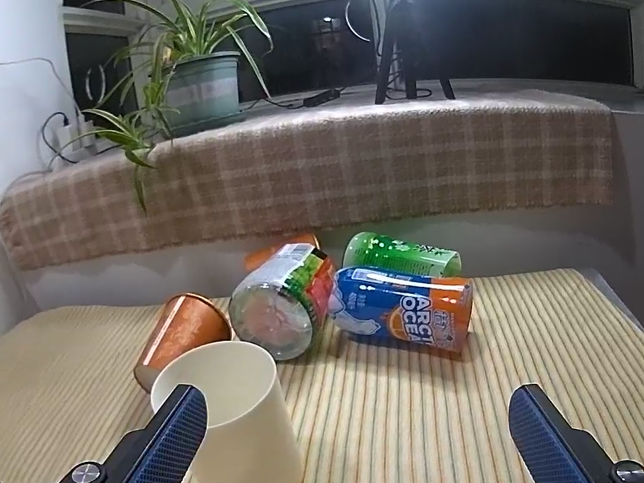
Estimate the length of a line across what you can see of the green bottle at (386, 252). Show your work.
Physical size ≈ 11.8 cm
Edges: (346, 248), (460, 261)
Size in pixels = √((460 − 346)² + (261 − 248)²) = 115 px
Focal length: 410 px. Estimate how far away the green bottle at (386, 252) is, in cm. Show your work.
Distance from the camera = focal length × physical size / size in pixels = 410 × 11.8 / 115 = 42.1 cm
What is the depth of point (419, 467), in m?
0.24
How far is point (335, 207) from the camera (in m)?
0.47
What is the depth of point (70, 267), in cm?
51.7
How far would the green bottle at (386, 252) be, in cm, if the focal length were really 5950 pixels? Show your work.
Distance from the camera = focal length × physical size / size in pixels = 5950 × 11.8 / 115 = 610.5 cm
